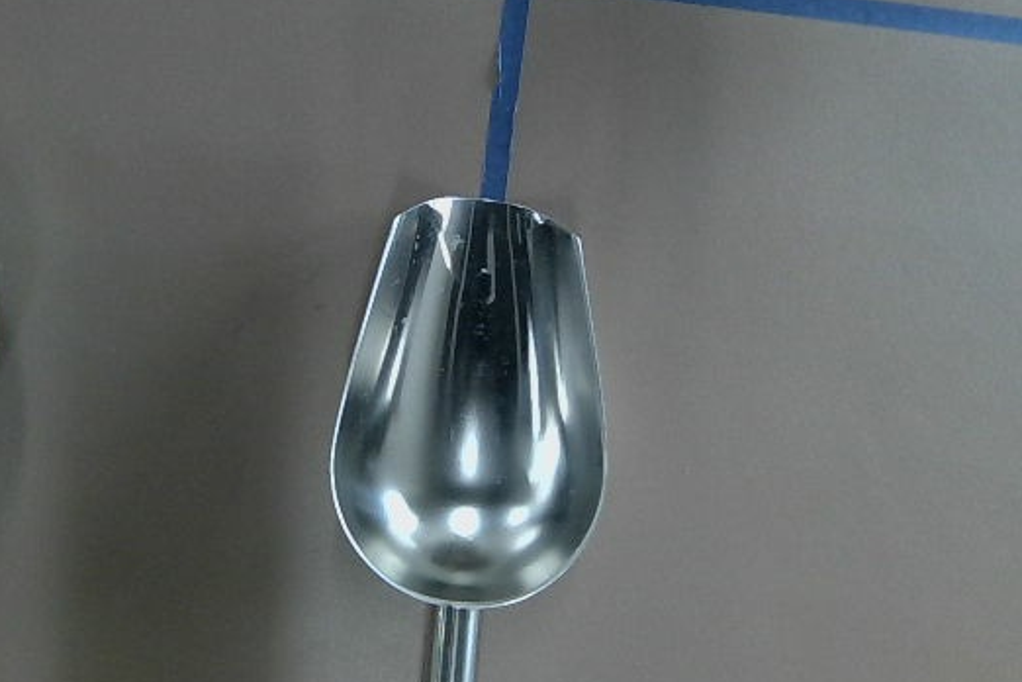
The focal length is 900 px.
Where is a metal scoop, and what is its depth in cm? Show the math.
Position in the image: (468, 416)
Opposite edges: (333, 492), (600, 492)
Size in the image = 600 - 333 = 267 px
Real size ≈ 9.9 cm
Depth = focal length · real size / size in the image = 900 · 9.9 / 267 = 33.4 cm
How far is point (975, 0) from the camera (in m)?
0.354
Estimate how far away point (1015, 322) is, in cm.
36.0
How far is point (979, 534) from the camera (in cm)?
36.3
